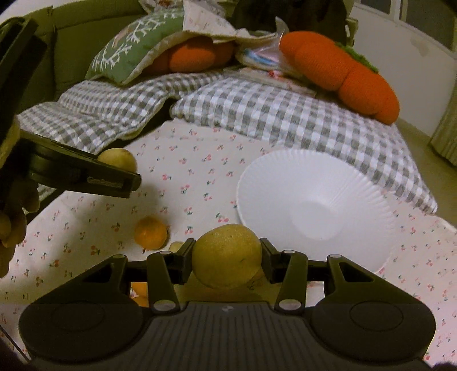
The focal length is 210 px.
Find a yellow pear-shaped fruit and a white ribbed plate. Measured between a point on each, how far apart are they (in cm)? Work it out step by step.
Yellow pear-shaped fruit: pixel (227, 255), depth ≈ 11.4 cm
White ribbed plate: pixel (314, 199), depth ≈ 28.1 cm
Difference across the image ≈ 12.5 cm
Depth difference = 28.1 - 11.4 = 16.7 cm
Straight-line distance = sqrt(difference across the image^2 + depth difference^2) = sqrt(12.5^2 + 16.7^2) = 20.9 cm
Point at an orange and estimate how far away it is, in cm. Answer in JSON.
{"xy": [151, 232], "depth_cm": 21.5}
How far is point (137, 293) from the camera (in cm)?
17.1
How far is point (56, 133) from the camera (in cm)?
30.1
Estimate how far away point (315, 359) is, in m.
0.033
